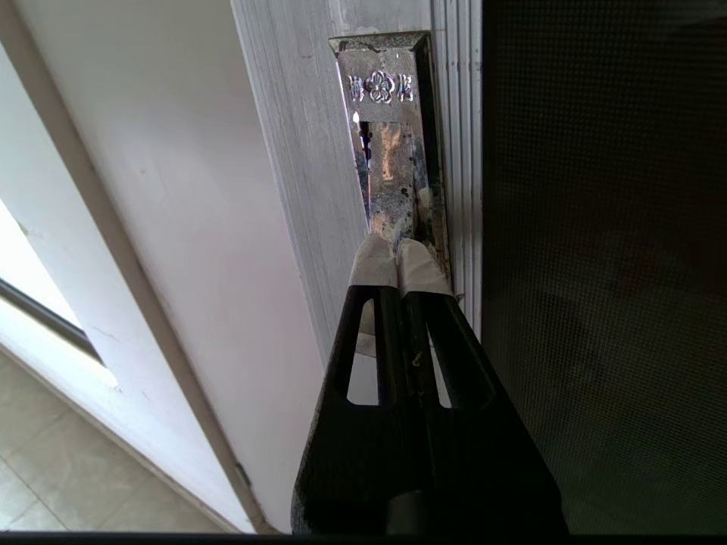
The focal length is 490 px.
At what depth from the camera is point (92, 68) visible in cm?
59.1

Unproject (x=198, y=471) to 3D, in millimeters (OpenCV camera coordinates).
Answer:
(-459, 551, 1348)

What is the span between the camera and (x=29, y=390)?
85.34 inches

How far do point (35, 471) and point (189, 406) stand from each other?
1262 millimetres

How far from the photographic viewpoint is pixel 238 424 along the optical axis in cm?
100.7

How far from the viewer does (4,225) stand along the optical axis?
55.50 inches

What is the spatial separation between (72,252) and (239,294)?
456 mm

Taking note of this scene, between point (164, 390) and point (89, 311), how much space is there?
0.242 meters

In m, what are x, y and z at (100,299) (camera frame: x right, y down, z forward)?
(-0.534, 0.054, 0.984)

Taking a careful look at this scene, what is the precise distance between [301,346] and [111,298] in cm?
49.7

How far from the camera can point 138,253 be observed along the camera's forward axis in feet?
2.730

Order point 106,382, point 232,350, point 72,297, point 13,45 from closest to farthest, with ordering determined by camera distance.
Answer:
point 13,45 < point 232,350 < point 72,297 < point 106,382

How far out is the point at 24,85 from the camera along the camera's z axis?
26.09 inches

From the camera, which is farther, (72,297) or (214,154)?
(72,297)

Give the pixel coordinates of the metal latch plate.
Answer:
(389, 144)

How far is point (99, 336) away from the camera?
45.52 inches

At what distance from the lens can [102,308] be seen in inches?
39.80

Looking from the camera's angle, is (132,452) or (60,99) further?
(132,452)
